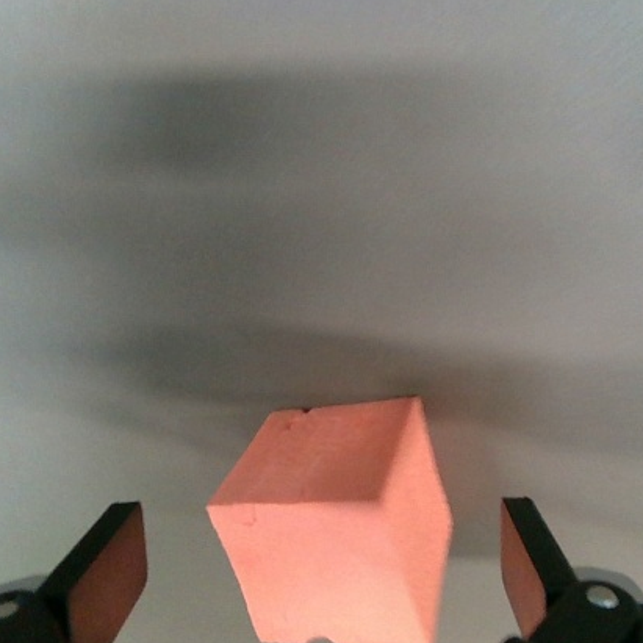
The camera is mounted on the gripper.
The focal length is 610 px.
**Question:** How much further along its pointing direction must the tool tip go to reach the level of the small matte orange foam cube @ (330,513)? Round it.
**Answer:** Roughly 1 centimetre

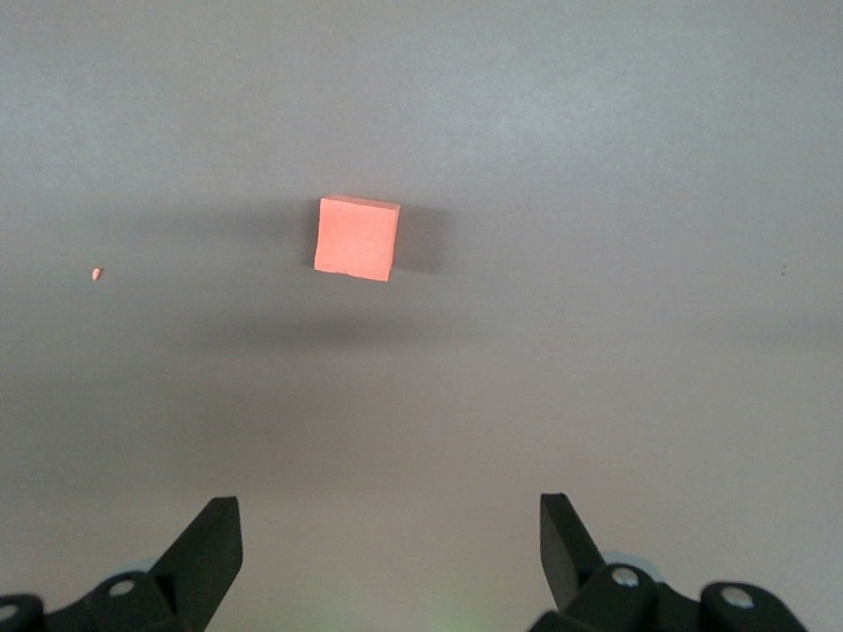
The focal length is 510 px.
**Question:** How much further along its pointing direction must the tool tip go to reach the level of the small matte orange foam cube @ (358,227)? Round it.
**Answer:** Roughly 26 centimetres

